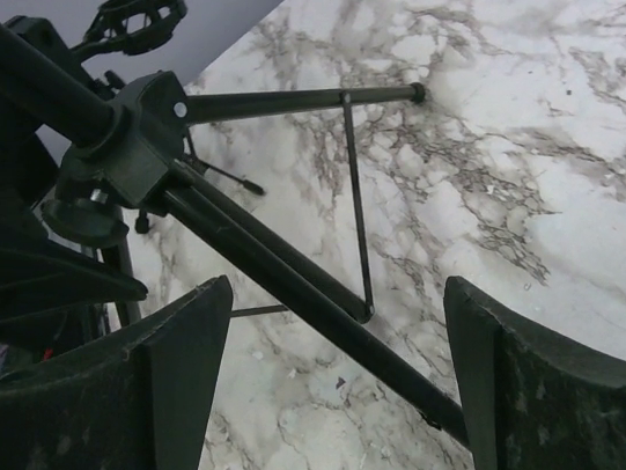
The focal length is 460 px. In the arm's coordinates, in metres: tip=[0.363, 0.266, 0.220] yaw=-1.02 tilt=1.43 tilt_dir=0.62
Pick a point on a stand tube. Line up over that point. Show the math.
Stand tube: pixel (189, 206)
Going straight down, the gripper lands at: (468, 398)
Offset right in the image ≈ -0.050 m
Offset up in the image ≈ 0.033 m
Image right, in the arm's axes = (cos(yaw), sin(yaw)) = (cos(-1.02), sin(-1.02)) = (0.523, -0.852)
Image up, in the arm's axes = (-sin(yaw), cos(yaw)) = (0.852, 0.523)
Move = offset right * image right + offset up * image up = -0.050 * (0.523, -0.852) + 0.033 * (0.852, 0.523) = (0.002, 0.060) m
New position = tip + move = (0.363, 0.266) + (0.002, 0.060) = (0.365, 0.326) m
Length of the move = sqrt(0.002^2 + 0.060^2) = 0.060 m
Already lined up (within 0.02 m)? 0.060 >= 0.02, so no
